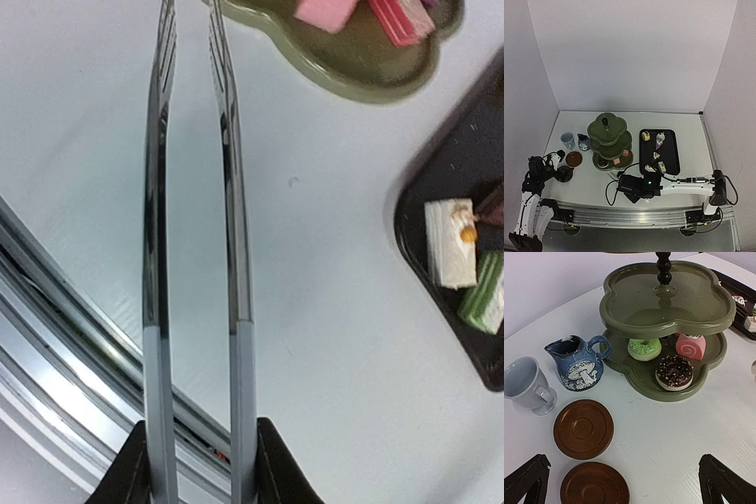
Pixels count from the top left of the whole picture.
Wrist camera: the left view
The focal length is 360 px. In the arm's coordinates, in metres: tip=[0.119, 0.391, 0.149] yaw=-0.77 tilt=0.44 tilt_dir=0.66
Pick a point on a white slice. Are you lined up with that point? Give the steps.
White slice: at (451, 242)
Going straight down, the gripper lands at: (190, 323)
Error right in the image ≈ 0.192 m
Error up in the image ≈ 0.054 m
Image right, in the arm's axes = (cos(yaw), sin(yaw)) = (cos(-0.77), sin(-0.77)) = (0.718, -0.696)
Image up, in the arm's axes = (-sin(yaw), cos(yaw)) = (0.696, 0.718)
Move = error right × image right + error up × image up = 0.192 × (0.718, -0.696) + 0.054 × (0.696, 0.718) = (0.175, -0.095) m
Target = tip + move = (0.119, 0.391) + (0.175, -0.095) = (0.294, 0.296) m
Distance to move = √(0.175² + (-0.095)²) = 0.199 m
Lined up (within 0.02 m)? 0.199 ≥ 0.02, so no
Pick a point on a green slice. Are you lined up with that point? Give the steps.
Green slice: at (490, 291)
Going straight down, the gripper lands at: (190, 323)
Error right in the image ≈ 0.244 m
Error up in the image ≈ 0.013 m
Image right, in the arm's axes = (cos(yaw), sin(yaw)) = (cos(-0.77), sin(-0.77)) = (0.718, -0.696)
Image up, in the arm's axes = (-sin(yaw), cos(yaw)) = (0.696, 0.718)
Move = error right × image right + error up × image up = 0.244 × (0.718, -0.696) + 0.013 × (0.696, 0.718) = (0.184, -0.160) m
Target = tip + move = (0.119, 0.391) + (0.184, -0.160) = (0.303, 0.231) m
Distance to move = √(0.184² + (-0.160)²) = 0.244 m
Lined up (within 0.02 m)? 0.244 ≥ 0.02, so no
